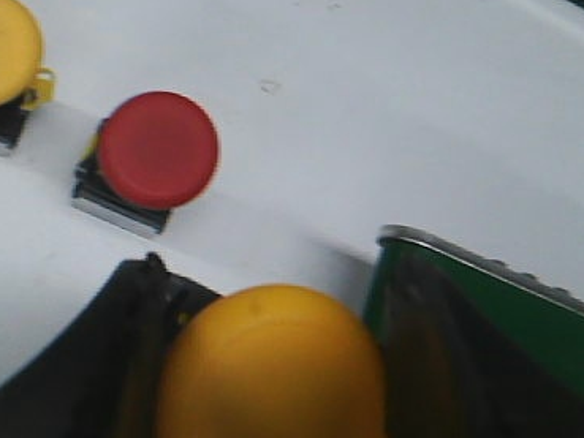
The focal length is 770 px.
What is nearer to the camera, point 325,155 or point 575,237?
point 325,155

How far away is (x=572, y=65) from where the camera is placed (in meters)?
0.39

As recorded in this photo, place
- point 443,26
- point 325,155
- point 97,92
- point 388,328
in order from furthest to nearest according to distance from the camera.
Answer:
point 443,26
point 325,155
point 97,92
point 388,328

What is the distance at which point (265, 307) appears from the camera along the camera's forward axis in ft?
0.40

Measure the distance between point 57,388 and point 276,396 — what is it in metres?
0.04

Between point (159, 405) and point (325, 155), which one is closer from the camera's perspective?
point (159, 405)

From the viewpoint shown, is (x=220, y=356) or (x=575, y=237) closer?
(x=220, y=356)

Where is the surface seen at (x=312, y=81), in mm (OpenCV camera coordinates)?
(9, -62, 344)

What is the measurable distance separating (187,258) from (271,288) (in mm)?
194

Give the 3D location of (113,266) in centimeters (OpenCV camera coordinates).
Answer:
(-6.9, 1.8, 30.4)

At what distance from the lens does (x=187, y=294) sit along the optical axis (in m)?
0.21

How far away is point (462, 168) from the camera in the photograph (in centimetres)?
36.4

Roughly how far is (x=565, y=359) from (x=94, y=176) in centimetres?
17.7

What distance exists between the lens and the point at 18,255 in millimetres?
292

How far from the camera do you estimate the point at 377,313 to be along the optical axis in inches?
10.65

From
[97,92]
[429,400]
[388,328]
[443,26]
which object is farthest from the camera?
[443,26]

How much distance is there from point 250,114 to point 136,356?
0.775ft

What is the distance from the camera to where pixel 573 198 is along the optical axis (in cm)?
38.2

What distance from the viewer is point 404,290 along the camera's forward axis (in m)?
0.12

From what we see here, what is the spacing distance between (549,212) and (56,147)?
0.23 metres

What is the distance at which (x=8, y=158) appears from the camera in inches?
11.64

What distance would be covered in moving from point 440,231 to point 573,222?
0.07 metres

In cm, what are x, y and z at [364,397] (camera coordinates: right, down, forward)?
(1.1, 2.7, 12.1)
